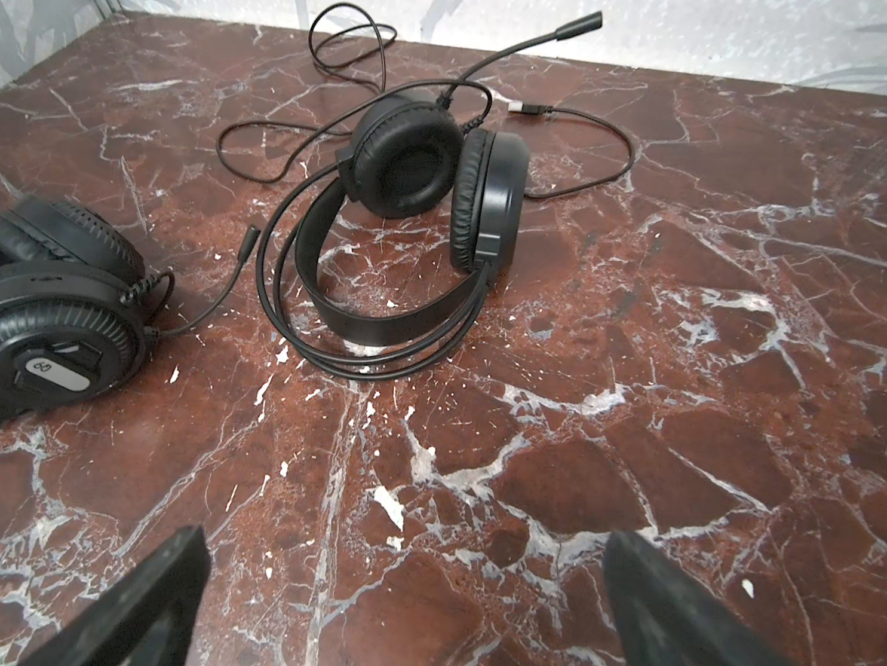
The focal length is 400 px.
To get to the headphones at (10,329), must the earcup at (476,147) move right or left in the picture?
left

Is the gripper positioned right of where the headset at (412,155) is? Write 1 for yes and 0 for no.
0

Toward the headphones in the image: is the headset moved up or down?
down

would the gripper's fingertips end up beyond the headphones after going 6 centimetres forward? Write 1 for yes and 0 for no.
0

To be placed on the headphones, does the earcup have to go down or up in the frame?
down

